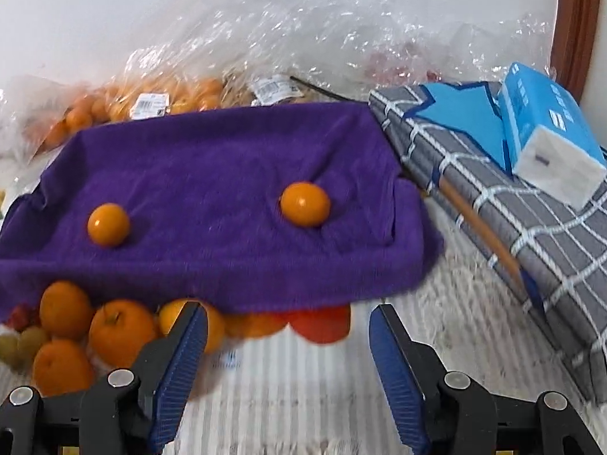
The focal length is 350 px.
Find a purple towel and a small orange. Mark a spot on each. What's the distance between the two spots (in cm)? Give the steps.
Purple towel: pixel (199, 184), depth: about 31.3 cm
Small orange: pixel (304, 201), depth: about 24.9 cm
Difference in the image plane: about 9.4 cm
Depth difference = 31.3 - 24.9 = 6.4 cm
Distance = sqrt(difference in the image plane^2 + depth difference^2) = sqrt(9.4^2 + 6.4^2) = 11.4 cm
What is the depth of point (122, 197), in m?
0.308
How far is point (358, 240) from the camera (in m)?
0.242
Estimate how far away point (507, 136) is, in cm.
29.0
